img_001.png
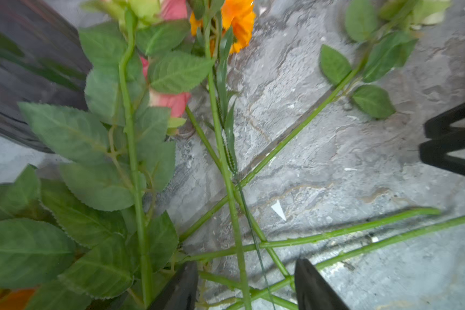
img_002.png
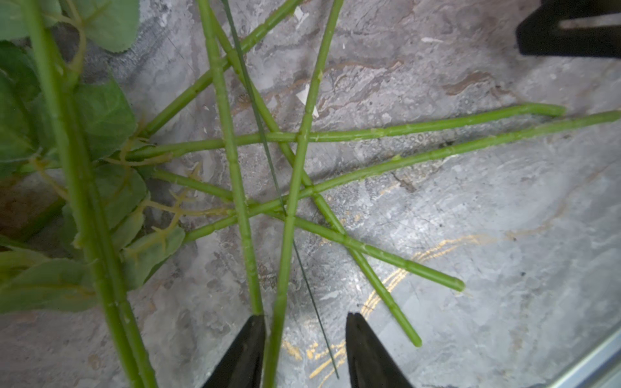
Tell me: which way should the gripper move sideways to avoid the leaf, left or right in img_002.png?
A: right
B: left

A

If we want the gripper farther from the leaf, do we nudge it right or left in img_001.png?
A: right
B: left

A

